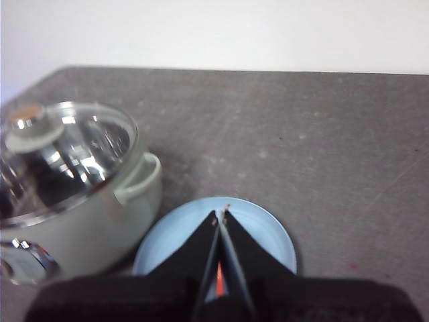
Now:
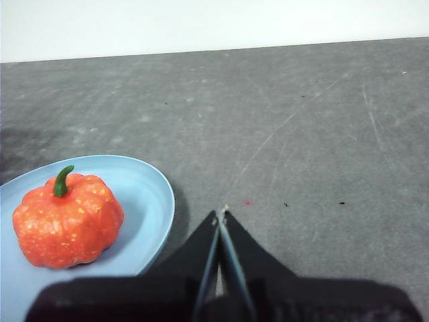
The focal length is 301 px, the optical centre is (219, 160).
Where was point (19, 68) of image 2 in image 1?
[155, 77]
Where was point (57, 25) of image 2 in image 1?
[189, 41]
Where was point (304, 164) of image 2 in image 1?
[408, 236]
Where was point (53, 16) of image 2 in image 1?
[186, 33]
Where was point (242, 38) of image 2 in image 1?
[358, 62]
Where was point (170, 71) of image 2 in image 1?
[284, 97]
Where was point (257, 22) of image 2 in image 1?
[377, 49]
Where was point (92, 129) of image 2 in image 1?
[221, 160]
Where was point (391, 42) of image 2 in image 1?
out of view
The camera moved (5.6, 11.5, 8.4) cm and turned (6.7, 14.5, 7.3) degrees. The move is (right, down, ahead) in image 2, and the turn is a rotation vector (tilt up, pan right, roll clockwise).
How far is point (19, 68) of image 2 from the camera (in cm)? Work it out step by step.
In image 1: (155, 77)
Lens distortion: small
Corrected for the turn = (155, 77) rotated by (-6.7, -14.5, -7.3) degrees = (63, 122)
Parallax in y = 122 - 68 = 54 px
Pixels from centre = 122 - 160 = -38 px
Depth = (focal length * move down - pixels from centre * move ahead) / parallax = (301 * 11.5 - (-38) * 8.4) / 54 = (3461.5 - (-319.2)) / 54 = 3780.7 / 54 = 70.0 cm
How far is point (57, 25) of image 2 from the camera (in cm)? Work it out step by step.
In image 1: (189, 41)
Lens distortion: small
Corrected for the turn = (189, 41) rotated by (-6.7, -14.5, -7.3) degrees = (98, 84)
Parallax in y = 84 - 25 = 59 px
Pixels from centre = 84 - 160 = -76 px
Depth = (focal length * move down - pixels from centre * move ahead) / parallax = (301 * 11.5 - (-76) * 8.4) / 59 = (3461.5 - (-638.4)) / 59 = 4099.9 / 59 = 69.5 cm
